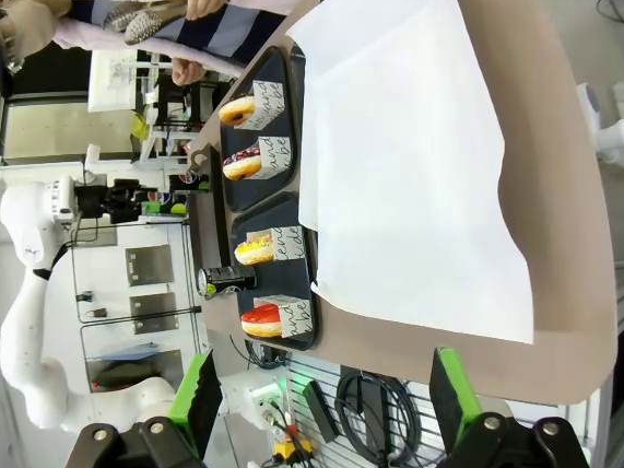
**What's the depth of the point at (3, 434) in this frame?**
~2502 millimeters

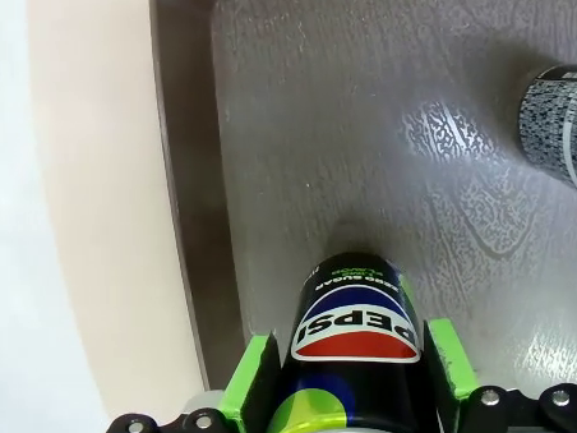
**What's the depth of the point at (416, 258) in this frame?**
~221 millimeters

